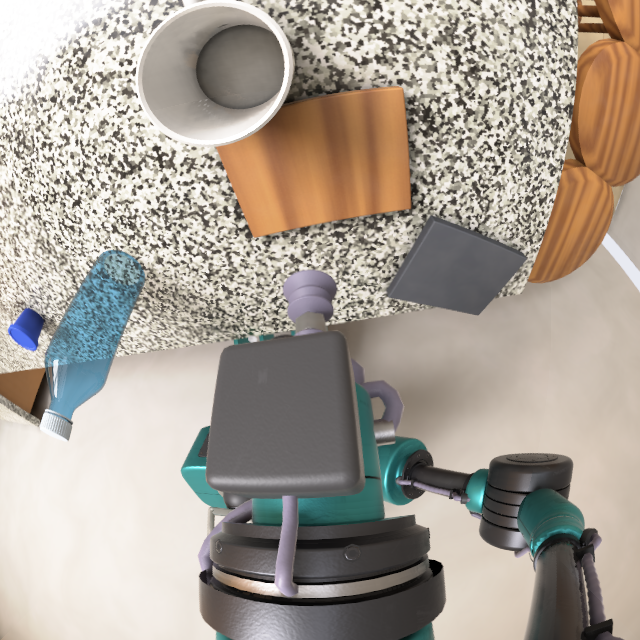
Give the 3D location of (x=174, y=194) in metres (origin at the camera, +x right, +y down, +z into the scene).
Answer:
(-0.144, -0.125, 0.250)

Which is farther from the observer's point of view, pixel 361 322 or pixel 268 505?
pixel 361 322

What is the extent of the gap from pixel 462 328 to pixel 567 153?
1124 mm

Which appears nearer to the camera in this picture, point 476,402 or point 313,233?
point 313,233

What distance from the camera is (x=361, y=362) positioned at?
1.034 meters

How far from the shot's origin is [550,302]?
1.001 meters

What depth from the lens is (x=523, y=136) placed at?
20.3 cm

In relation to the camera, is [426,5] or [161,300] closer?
[426,5]

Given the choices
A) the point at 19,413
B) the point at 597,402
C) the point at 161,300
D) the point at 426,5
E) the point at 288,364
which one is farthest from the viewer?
the point at 19,413

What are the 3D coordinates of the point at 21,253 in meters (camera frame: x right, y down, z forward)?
(-0.436, -0.097, 0.263)

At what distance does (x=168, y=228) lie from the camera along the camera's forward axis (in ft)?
0.918

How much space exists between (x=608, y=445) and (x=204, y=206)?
4.200 feet

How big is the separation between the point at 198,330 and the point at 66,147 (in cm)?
31.3

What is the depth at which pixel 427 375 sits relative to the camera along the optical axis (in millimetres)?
948

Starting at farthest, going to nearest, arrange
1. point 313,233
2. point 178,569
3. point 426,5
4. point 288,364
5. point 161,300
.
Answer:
point 178,569
point 161,300
point 313,233
point 426,5
point 288,364

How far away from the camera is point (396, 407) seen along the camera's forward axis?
0.090 m

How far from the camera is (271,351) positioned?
0.066m

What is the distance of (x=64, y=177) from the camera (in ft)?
0.673

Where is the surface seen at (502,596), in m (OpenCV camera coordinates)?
(0.512, 0.775, 0.444)

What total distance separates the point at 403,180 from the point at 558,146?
0.193 m

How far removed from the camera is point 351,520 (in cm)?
6.1

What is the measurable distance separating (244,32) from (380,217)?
0.716 feet

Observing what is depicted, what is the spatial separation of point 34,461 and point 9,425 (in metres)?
0.626
